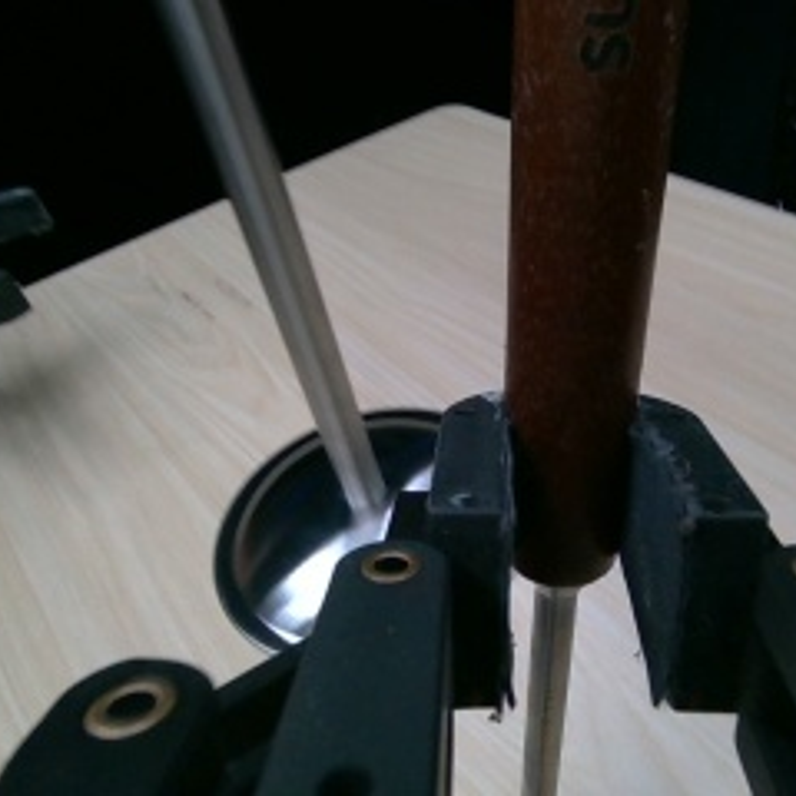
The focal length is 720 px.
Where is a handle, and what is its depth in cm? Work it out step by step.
Location: (588, 250)
Endpoints: (508, 289), (647, 294)
Apparent size = √((647 − 508)² + (294 − 289)²) = 139 px
Real size ≈ 1.6 cm
Depth = focal length × real size / apparent size = 720 × 1.6 / 139 = 8.3 cm
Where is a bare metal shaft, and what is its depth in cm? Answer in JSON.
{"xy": [548, 681], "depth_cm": 12.5}
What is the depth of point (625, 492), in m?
0.096
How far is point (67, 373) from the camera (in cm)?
45.5
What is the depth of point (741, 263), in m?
0.464
